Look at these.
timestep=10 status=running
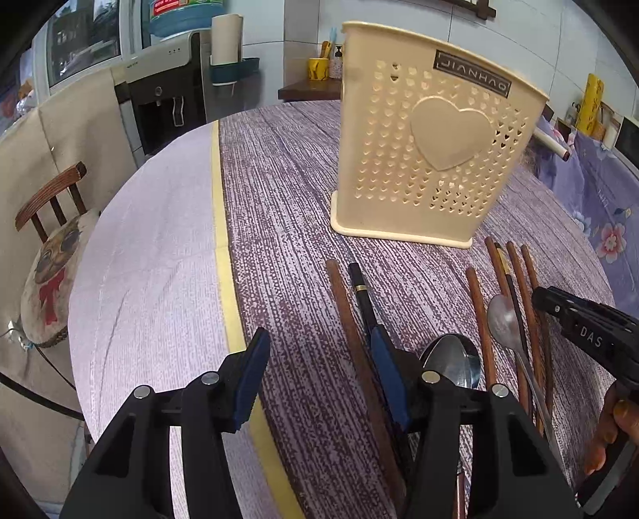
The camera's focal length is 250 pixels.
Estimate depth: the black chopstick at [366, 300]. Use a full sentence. The image puts the black chopstick at [366, 300] at a depth of 15.3 cm.
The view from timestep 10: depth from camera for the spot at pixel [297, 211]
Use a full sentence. The depth of the spot at pixel [297, 211] is 20.9 cm.
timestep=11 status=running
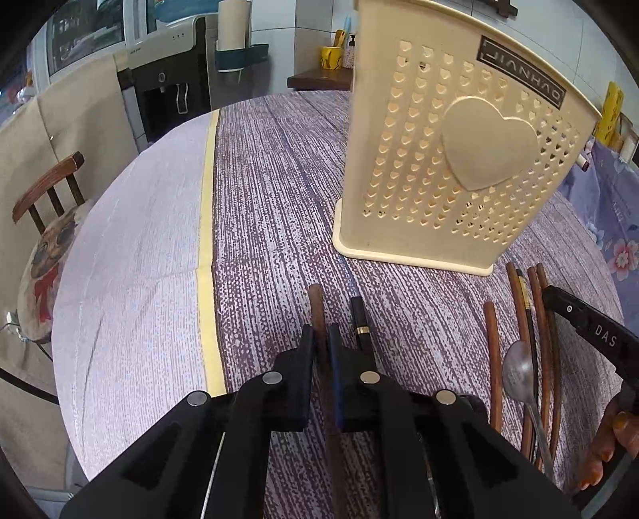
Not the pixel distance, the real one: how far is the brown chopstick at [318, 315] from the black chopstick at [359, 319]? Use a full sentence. The straight-line distance between the brown chopstick at [318, 315] and the black chopstick at [359, 319] is 2.3 cm.
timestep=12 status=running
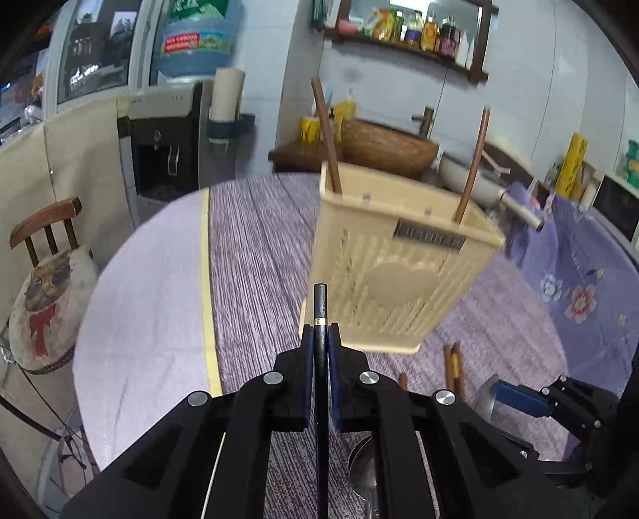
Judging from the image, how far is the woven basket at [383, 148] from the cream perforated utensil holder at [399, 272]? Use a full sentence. Measured in 3D, the distance from the woven basket at [383, 148] to the cream perforated utensil holder at [399, 272] is 67.5 cm.
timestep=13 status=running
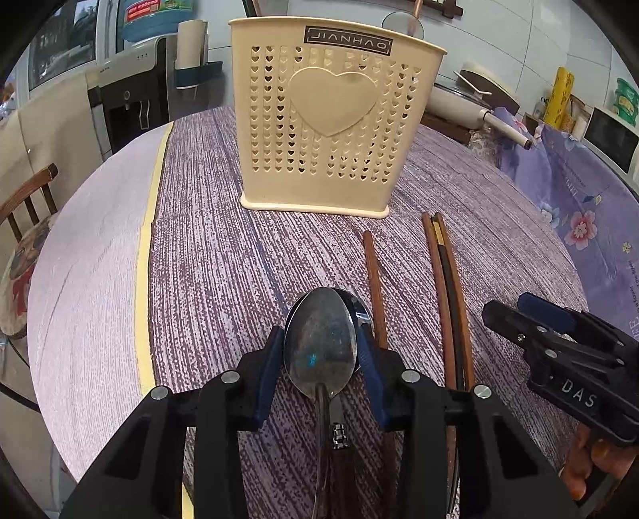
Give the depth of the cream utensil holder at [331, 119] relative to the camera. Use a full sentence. The cream utensil holder at [331, 119] lies at roughly 14.1 cm from the camera.
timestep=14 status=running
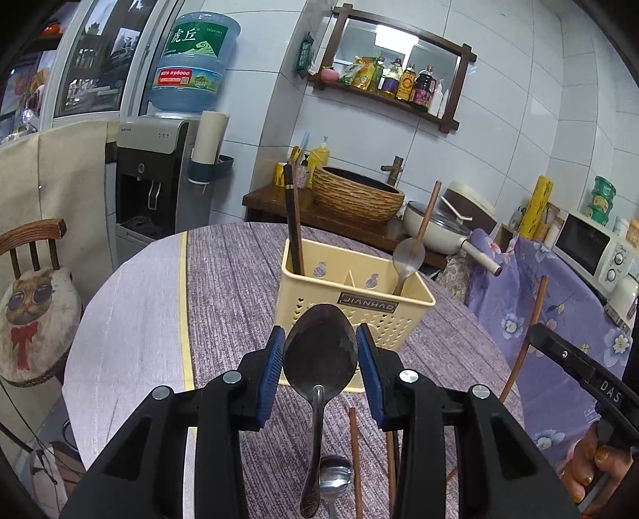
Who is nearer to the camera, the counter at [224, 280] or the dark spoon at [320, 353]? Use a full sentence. Of the two, the counter at [224, 280] and the dark spoon at [320, 353], the one nearest the camera is the dark spoon.
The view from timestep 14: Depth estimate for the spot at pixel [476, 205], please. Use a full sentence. Seen from the camera, the spot at pixel [476, 205] lies at a depth of 90.1 cm.
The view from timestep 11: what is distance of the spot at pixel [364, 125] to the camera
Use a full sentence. Judging by eye, the spot at pixel [364, 125] is 9.1 cm from the camera.
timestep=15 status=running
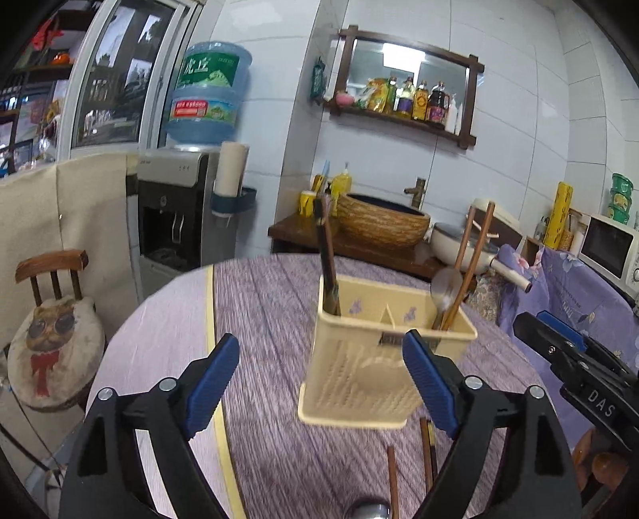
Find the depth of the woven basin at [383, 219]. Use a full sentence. From where the picture was taken, the woven basin at [383, 219] is about 79.0 cm away.
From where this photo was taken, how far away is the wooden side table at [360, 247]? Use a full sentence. The distance between the lens and the wooden side table at [360, 247] is 82.2 cm.
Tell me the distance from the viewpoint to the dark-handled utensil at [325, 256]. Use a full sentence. The range from the camera to the dark-handled utensil at [325, 256] is 21.6 cm.
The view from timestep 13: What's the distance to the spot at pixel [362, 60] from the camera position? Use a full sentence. The distance from the camera to the spot at pixel [362, 60] is 10.7 cm.
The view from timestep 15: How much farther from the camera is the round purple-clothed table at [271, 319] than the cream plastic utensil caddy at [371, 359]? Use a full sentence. The camera's distance to the round purple-clothed table at [271, 319] is greater than its distance to the cream plastic utensil caddy at [371, 359] by 20.7 cm.
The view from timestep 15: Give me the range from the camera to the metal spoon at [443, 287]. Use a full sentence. Relative to the camera, the metal spoon at [443, 287] sits at a depth of 21.9 cm.
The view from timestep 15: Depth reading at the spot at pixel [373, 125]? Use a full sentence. The camera is separated from the spot at pixel [373, 125] by 104.0 cm.
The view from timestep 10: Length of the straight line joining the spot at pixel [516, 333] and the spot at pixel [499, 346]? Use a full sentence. Taking depth into account, the spot at pixel [516, 333] and the spot at pixel [499, 346] are 2.4 cm apart.
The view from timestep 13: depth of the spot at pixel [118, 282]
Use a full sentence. The distance from the camera to the spot at pixel [118, 282] is 13.4 cm.
